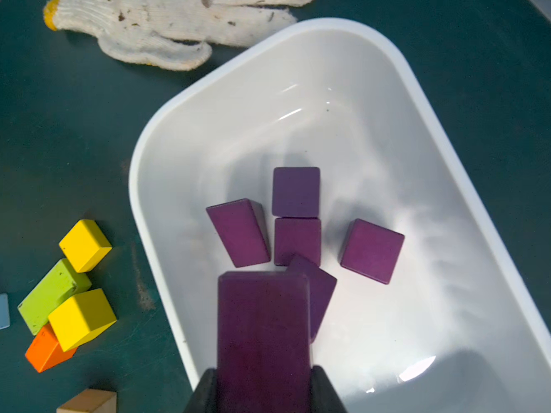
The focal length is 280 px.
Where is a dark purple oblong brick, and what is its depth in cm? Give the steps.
Pixel: (263, 300)
Opposite edges: (217, 379), (309, 379)
Size in the image = 309 - 217 = 92 px
True size ≈ 2.7 cm
Distance from the camera = focal length × true size / size in the image = 280 × 2.7 / 92 = 8.2 cm
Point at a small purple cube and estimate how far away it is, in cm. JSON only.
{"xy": [374, 244], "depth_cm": 16.6}
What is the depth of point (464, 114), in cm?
18.7
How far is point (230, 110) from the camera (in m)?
0.185
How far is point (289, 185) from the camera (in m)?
0.173
